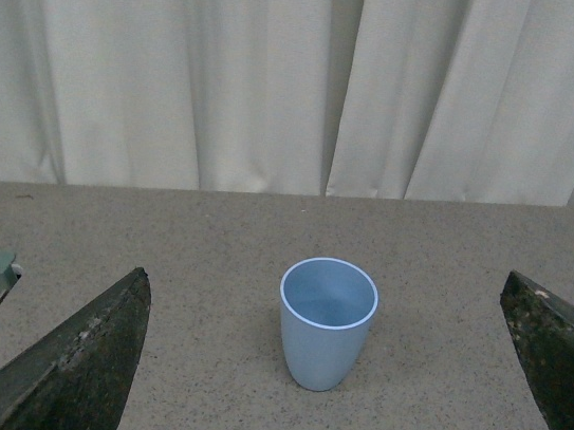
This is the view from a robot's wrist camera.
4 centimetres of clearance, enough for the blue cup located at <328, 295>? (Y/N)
N
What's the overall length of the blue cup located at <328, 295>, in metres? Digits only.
0.11
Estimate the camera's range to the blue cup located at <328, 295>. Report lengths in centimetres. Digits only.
39
